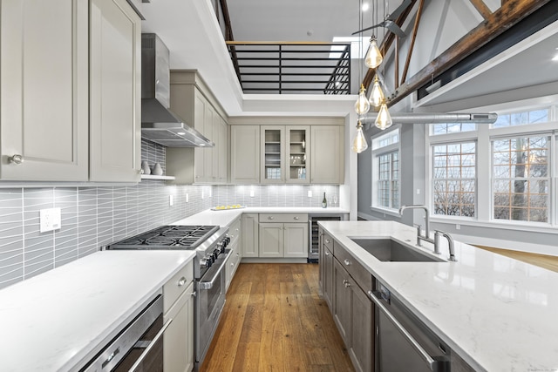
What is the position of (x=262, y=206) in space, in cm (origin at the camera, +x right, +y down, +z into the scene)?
(-31, 41, 480)

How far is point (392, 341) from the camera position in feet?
4.05

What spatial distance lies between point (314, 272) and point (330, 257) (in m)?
1.55

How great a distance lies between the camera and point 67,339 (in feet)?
2.42

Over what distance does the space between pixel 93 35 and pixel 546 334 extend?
2069 millimetres

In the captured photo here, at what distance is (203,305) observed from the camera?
1.85 meters

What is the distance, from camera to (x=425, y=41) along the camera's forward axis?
15.6 ft

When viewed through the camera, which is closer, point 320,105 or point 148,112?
point 148,112

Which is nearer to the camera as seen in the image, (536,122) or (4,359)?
(4,359)

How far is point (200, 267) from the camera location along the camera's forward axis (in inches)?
69.1

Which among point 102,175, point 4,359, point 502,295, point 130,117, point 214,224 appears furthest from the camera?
point 214,224

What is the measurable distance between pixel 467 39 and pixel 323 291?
369 centimetres

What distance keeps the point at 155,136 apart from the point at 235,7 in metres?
3.34

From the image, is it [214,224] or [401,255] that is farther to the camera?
[214,224]

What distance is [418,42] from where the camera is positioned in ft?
16.7

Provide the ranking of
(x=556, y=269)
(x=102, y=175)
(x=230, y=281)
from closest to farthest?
(x=102, y=175)
(x=230, y=281)
(x=556, y=269)

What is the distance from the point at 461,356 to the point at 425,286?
43 cm

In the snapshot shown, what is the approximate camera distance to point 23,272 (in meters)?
1.17

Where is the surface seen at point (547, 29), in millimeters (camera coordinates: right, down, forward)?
(2935, -1712, 2697)

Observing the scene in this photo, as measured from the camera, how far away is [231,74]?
3.04m

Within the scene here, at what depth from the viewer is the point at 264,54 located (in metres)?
4.73

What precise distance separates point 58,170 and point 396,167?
7.00m

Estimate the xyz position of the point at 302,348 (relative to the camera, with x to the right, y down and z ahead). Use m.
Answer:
(0.20, 1.40, 2.13)
